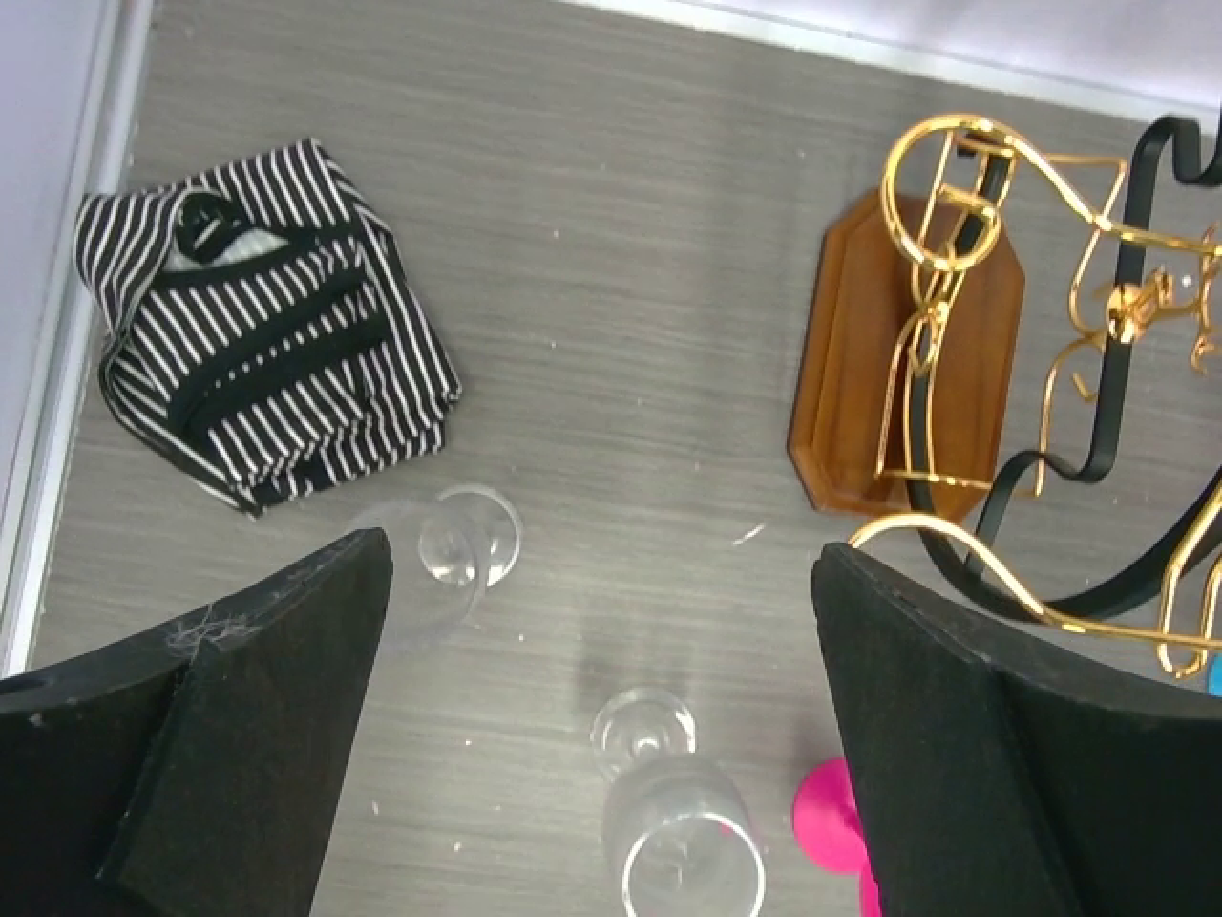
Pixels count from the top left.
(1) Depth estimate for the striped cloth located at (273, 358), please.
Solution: 0.456 meters
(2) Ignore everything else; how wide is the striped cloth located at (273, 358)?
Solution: 0.191 meters
